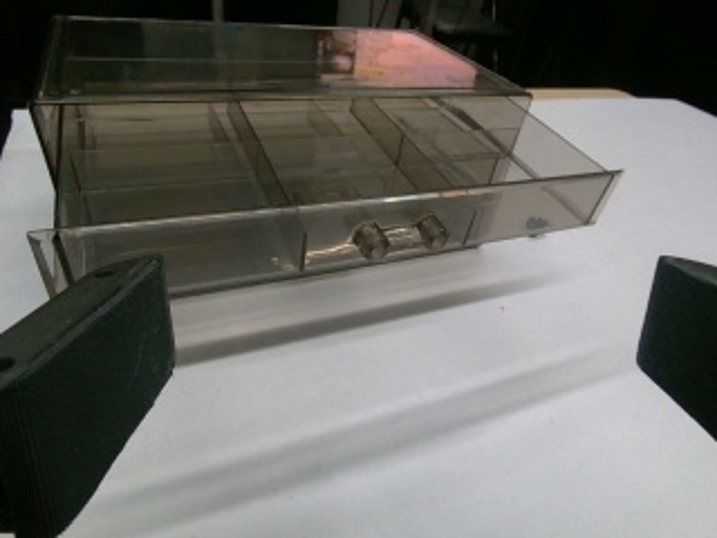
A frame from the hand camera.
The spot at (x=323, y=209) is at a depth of 168 mm.
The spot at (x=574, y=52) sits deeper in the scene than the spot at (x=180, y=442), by 1157 mm.
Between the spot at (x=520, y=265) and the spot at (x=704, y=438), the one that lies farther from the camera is the spot at (x=520, y=265).
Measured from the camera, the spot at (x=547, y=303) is 286 mm away.
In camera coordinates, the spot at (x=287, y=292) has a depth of 269 mm.
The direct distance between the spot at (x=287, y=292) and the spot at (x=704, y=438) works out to 219 mm.
